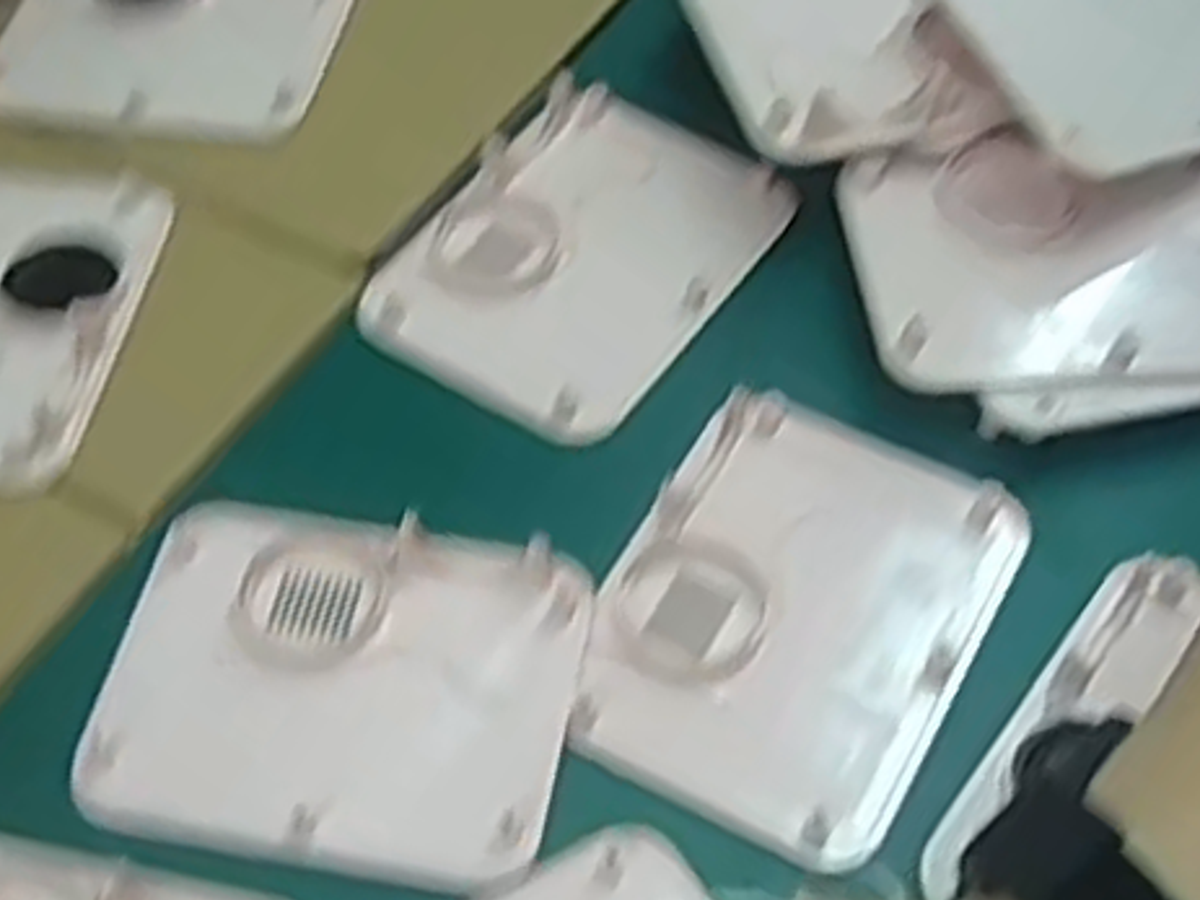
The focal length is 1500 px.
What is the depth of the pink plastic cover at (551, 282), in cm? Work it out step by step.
Edges: (688, 131), (460, 395)
Physical size: about 11.3 cm
Size in pixels = sqrt((688 - 460)^2 + (395 - 131)^2) = 349 px
Depth = focal length * physical size / size in pixels = 1500 * 11.3 / 349 = 48.6 cm
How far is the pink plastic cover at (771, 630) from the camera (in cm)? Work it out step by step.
Edges: (888, 443), (701, 814)
Physical size: about 11.4 cm
Size in pixels = sqrt((888 - 701)^2 + (814 - 443)^2) = 415 px
Depth = focal length * physical size / size in pixels = 1500 * 11.4 / 415 = 41.2 cm
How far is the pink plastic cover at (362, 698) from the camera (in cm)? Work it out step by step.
Edges: (117, 648), (565, 734)
Physical size: about 12.2 cm
Size in pixels = sqrt((565 - 117)^2 + (734 - 648)^2) = 456 px
Depth = focal length * physical size / size in pixels = 1500 * 12.2 / 456 = 40.1 cm
